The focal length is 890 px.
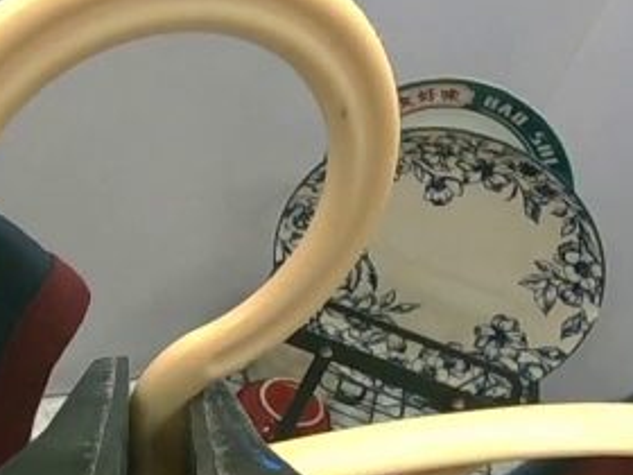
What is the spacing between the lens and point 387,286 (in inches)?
25.38

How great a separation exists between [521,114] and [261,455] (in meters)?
0.642

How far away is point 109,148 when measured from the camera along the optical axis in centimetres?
69.1

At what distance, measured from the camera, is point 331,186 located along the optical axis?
0.392 feet

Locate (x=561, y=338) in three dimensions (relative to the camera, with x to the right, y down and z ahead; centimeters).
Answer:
(16.3, 6.9, 63.1)

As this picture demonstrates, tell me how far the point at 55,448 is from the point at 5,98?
0.133ft

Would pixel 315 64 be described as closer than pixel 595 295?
Yes

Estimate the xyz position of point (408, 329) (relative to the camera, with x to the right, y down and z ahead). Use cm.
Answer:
(6.3, 6.6, 65.0)

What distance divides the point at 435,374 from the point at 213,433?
0.540 m

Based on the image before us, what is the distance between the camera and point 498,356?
0.643m

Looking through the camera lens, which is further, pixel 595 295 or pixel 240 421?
pixel 595 295

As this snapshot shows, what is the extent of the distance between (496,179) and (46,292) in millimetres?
390

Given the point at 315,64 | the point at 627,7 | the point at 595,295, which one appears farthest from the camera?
the point at 627,7

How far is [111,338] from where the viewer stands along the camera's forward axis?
2.732 feet

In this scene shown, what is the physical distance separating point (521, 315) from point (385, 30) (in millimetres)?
284

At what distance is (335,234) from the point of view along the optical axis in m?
0.121

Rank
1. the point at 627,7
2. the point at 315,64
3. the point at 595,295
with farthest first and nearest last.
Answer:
the point at 627,7 > the point at 595,295 > the point at 315,64

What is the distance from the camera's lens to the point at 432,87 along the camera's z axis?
71.4cm

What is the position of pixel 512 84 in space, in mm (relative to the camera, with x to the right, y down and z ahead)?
(189, -150, 930)

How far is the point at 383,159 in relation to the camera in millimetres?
117

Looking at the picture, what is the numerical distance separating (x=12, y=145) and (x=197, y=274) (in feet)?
0.859

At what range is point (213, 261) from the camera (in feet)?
2.791

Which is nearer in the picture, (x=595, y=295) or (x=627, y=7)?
(x=595, y=295)
